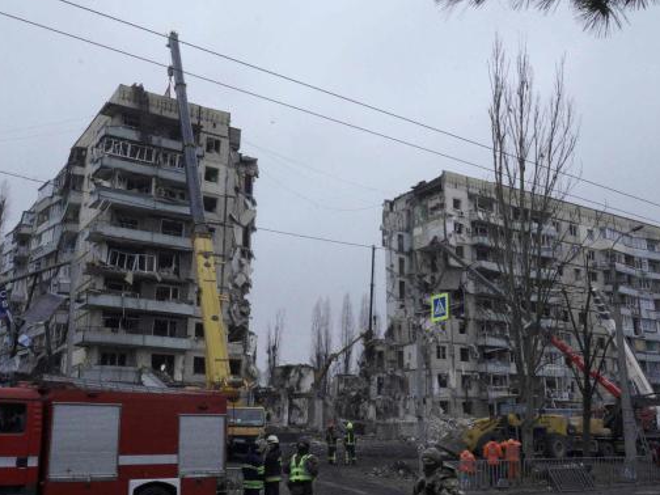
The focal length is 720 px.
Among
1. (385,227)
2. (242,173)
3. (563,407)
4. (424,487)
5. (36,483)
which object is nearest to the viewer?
(424,487)

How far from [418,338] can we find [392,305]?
40455 mm

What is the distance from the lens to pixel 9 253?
71544 millimetres

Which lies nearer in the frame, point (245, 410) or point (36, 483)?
point (36, 483)

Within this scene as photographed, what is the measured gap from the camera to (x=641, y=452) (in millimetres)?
31912

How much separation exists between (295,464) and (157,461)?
3.94 metres

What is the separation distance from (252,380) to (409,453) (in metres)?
20.7

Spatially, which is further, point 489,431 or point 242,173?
point 242,173

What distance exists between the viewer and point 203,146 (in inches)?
2198

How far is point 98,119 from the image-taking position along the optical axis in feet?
189

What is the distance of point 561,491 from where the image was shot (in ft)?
76.5

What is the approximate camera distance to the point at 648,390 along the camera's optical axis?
35746mm

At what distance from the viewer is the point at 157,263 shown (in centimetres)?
5336

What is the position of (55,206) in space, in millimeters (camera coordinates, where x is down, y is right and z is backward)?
(-3441, -22718, -59676)

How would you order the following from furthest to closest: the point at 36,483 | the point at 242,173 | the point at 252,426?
the point at 242,173
the point at 252,426
the point at 36,483

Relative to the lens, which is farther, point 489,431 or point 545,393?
point 545,393

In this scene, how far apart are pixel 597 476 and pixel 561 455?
5.01 metres

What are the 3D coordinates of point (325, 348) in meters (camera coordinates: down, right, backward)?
(10.10, -0.44, -71.94)

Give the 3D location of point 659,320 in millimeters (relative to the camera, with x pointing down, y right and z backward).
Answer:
(7793, 35408, -76760)

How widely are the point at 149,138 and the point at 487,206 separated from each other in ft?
89.5

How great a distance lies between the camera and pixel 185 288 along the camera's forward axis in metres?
53.8

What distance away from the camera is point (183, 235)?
54976mm

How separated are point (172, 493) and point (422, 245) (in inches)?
2047
